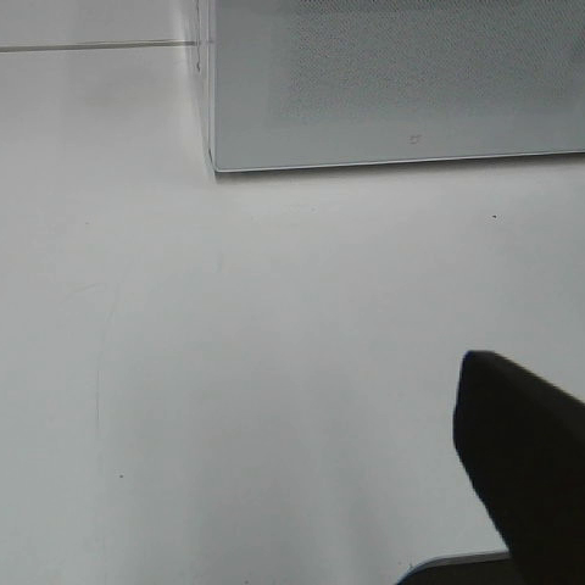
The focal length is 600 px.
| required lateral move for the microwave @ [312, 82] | Right. |
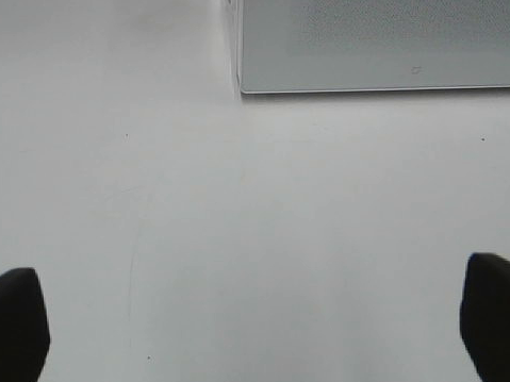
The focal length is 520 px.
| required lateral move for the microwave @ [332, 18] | Right. |
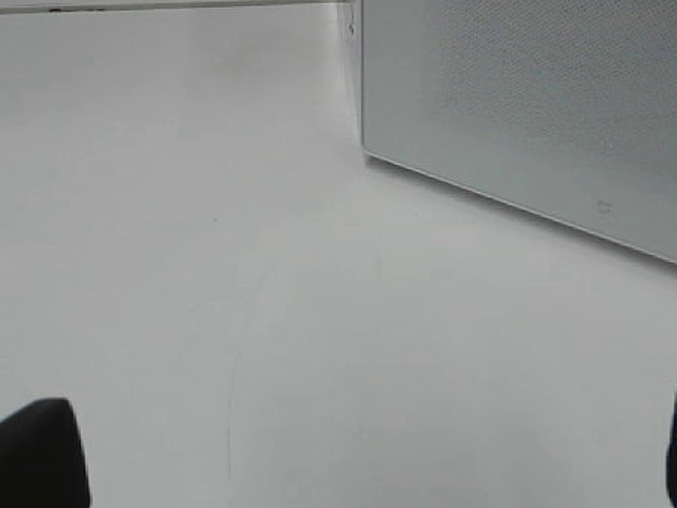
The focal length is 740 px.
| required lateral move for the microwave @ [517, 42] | Right. |
